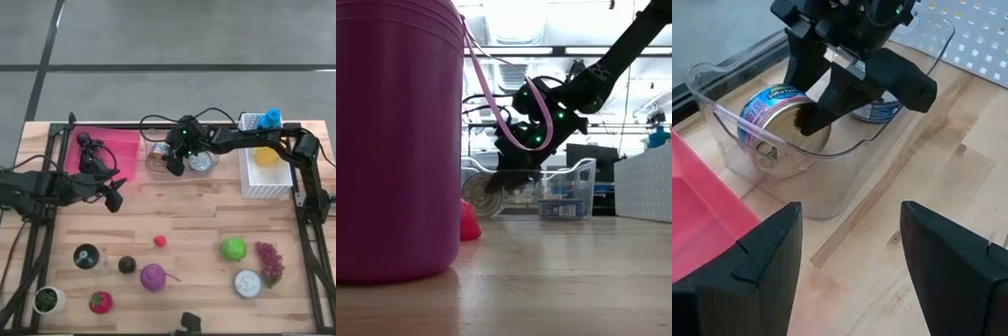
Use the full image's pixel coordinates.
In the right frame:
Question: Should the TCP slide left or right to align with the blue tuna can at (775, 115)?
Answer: Easy: left.

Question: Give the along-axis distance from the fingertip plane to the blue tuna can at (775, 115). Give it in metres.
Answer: About 0.180 m.

